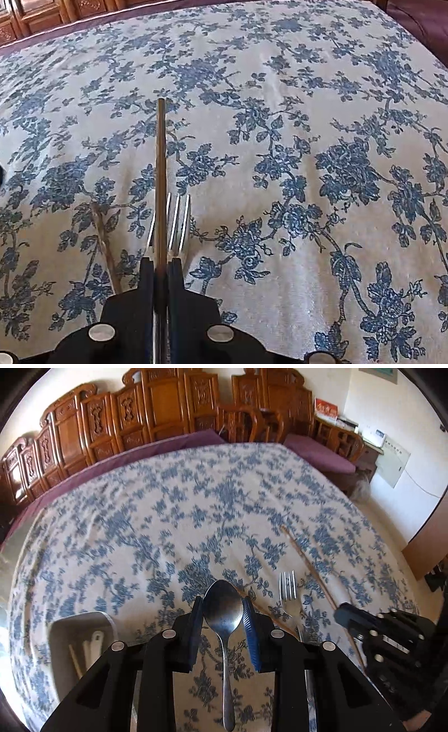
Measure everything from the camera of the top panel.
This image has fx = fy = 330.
As the crow flies, the steel fork at x=179, y=221 to the spot at x=307, y=232 is 8 cm.
Behind the spot at x=324, y=296, at a greater camera distance, sits the spot at x=288, y=184, by 6 cm.
The Euclidean distance from the spot at x=170, y=6 to the spot at x=328, y=339 measures 109 cm.
The depth of the steel fork at x=179, y=221 is 21 cm.
